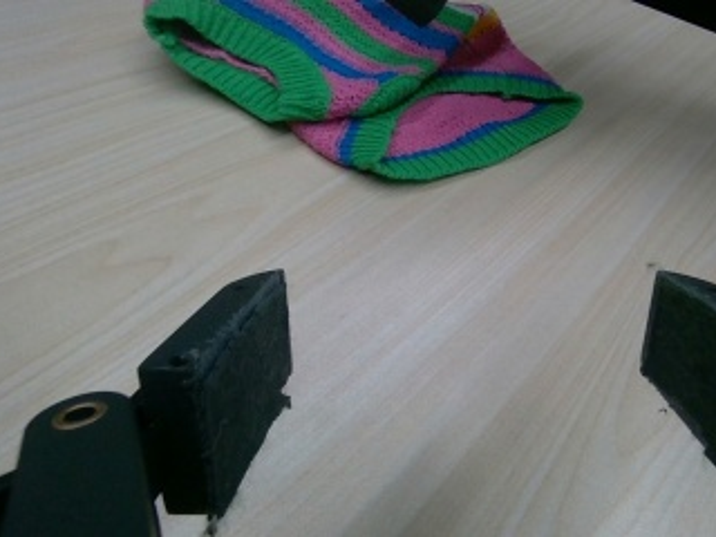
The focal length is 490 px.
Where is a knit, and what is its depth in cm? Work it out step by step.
Pixel: (417, 101)
Opposite edges: (218, 90), (564, 90)
Span in the image = 564 − 218 = 346 px
True span ≈ 19.7 cm
Distance = focal length × true span / span in the image = 490 × 19.7 / 346 = 27.9 cm
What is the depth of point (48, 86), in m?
0.248
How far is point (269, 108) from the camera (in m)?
0.247
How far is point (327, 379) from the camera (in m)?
0.163
